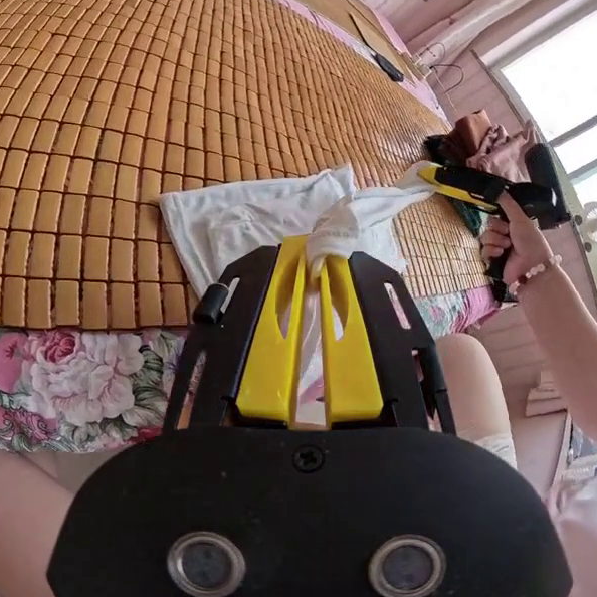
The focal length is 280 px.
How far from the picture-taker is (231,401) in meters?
0.071

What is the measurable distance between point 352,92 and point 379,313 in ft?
2.259

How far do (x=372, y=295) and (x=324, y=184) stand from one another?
344 millimetres

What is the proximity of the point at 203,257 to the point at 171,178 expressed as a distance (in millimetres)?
90

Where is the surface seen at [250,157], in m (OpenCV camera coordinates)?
(-0.063, -0.175, 0.325)

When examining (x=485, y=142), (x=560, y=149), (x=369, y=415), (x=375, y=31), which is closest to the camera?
(x=369, y=415)

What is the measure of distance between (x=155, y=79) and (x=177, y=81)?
0.105 ft

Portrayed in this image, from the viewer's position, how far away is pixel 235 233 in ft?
0.956

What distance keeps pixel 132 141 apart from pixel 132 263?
0.429 ft

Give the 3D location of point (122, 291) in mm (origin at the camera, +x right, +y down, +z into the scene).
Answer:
(-147, 1, 213)

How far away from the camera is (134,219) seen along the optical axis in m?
0.228

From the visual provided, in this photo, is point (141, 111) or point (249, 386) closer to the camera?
point (249, 386)

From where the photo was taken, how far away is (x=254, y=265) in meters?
0.103

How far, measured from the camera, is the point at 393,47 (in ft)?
3.318

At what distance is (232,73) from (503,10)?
2.148m

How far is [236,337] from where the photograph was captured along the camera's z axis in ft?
0.269

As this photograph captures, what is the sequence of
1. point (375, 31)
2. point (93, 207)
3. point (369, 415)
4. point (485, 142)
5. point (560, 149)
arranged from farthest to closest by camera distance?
point (560, 149), point (375, 31), point (485, 142), point (93, 207), point (369, 415)

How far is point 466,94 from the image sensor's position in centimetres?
138.6

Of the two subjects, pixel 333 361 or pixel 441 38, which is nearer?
pixel 333 361

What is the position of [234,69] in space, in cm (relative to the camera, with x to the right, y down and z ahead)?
(-11.0, -35.1, 34.3)

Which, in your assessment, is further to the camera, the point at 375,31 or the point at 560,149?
the point at 560,149

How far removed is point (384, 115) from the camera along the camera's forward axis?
63.5 centimetres

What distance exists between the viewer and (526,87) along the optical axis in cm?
116.8
